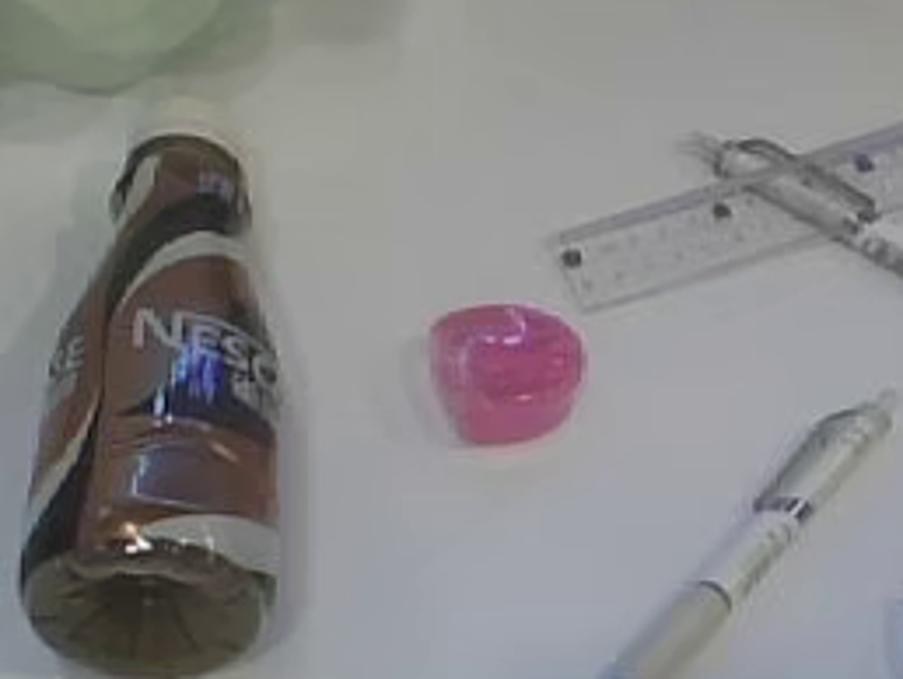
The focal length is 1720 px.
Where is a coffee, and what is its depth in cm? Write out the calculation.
Position in the image: (162, 411)
Edges: (47, 409), (278, 409)
Size in the image = 278 − 47 = 231 px
Real size ≈ 5.4 cm
Depth = focal length × real size / size in the image = 1720 × 5.4 / 231 = 40.2 cm
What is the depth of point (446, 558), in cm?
44.4
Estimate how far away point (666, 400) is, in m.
0.484
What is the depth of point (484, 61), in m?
0.558
